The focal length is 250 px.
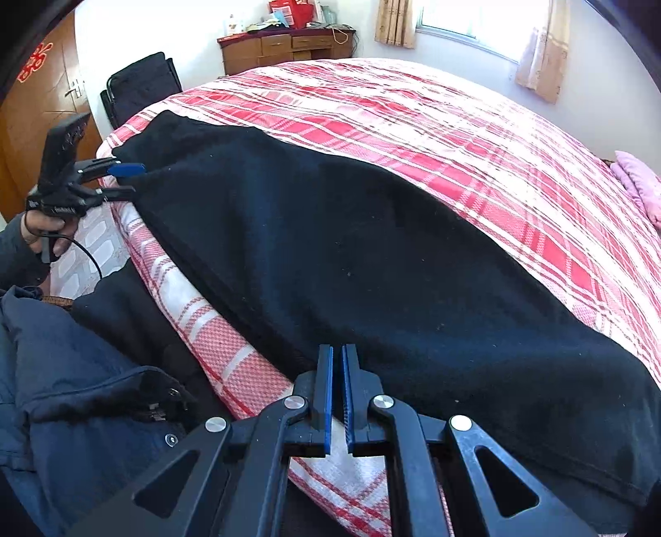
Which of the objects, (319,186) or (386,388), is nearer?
(386,388)

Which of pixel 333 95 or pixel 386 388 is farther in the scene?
pixel 333 95

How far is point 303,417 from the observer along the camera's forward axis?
72 mm

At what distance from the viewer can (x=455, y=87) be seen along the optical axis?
1.977ft

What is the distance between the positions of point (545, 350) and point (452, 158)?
24.8 centimetres

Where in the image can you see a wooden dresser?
(285, 50)

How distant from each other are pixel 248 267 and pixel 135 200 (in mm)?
210

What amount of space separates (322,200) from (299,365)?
12.1cm

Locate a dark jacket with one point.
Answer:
(83, 372)

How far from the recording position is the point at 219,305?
0.514 feet

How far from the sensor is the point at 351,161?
0.656 feet

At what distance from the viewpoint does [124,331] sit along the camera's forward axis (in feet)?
0.561

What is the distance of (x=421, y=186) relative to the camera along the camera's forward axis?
0.698 ft

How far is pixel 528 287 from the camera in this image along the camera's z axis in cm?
14.0

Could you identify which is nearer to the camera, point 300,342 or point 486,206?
point 300,342

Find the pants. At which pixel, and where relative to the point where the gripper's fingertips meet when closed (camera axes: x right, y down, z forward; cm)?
(351,256), offset (1.1, -5.4, 3.1)

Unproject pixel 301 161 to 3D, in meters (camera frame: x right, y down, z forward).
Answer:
(-0.028, -0.112, 0.211)

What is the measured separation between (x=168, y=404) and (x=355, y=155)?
283 mm

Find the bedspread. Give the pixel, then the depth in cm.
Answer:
(475, 136), 31.9 cm

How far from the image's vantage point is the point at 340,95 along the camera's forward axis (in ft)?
1.259

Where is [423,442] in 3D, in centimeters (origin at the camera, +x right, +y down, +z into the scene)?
(2.5, 4.3, 5.6)
